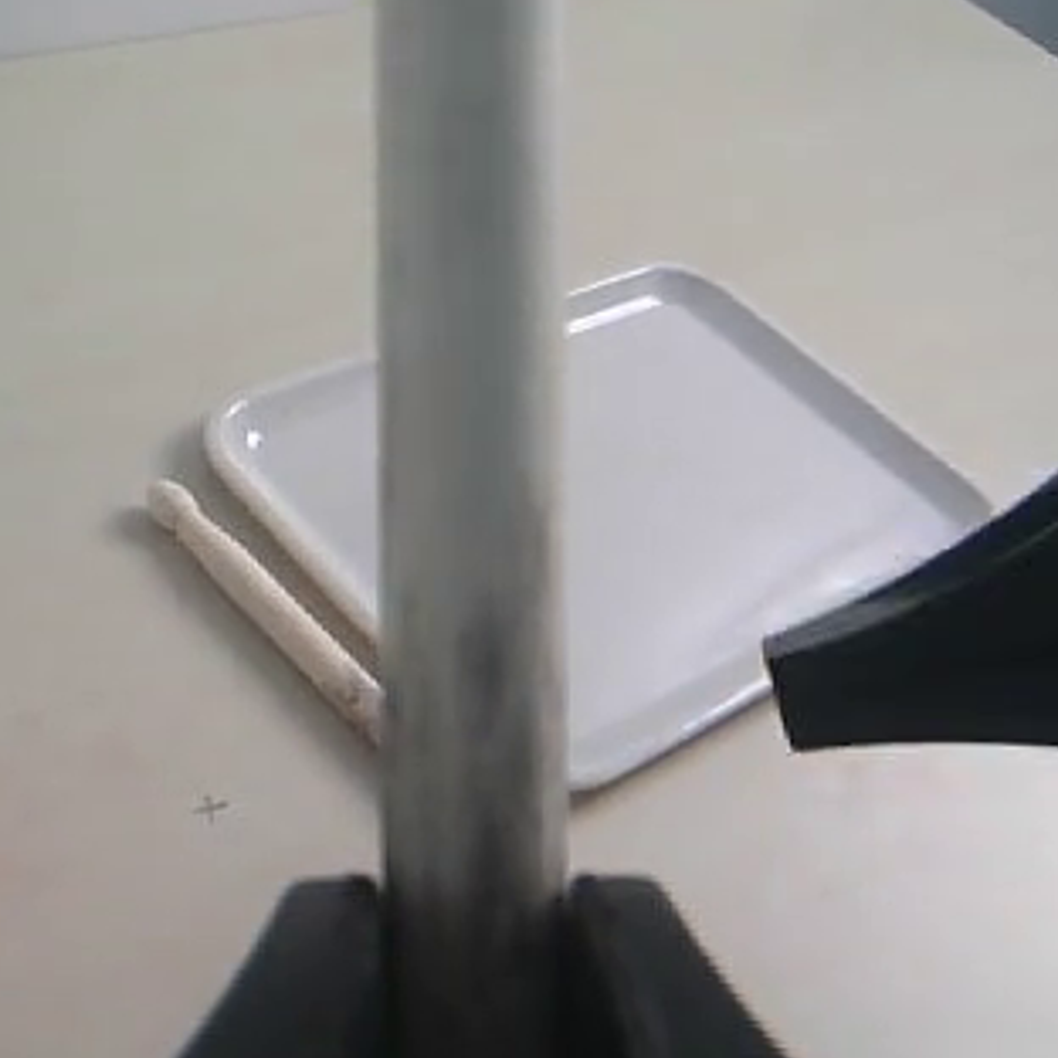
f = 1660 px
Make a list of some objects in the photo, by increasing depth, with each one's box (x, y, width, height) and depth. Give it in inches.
1. beige wooden stick: [146, 478, 237, 268], 19.9 in
2. white tray: [203, 268, 784, 522], 24.2 in

